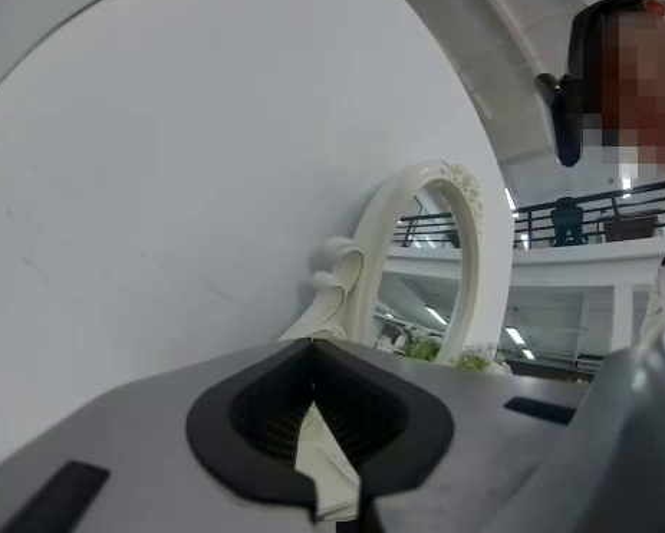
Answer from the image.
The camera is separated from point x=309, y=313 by 324 millimeters.
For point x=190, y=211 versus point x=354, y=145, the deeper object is point x=354, y=145.
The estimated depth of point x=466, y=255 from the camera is 653 millimeters.
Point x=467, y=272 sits 657 millimeters from the camera.
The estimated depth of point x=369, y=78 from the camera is 449 millimeters.
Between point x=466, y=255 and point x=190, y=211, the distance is 746 millimeters.
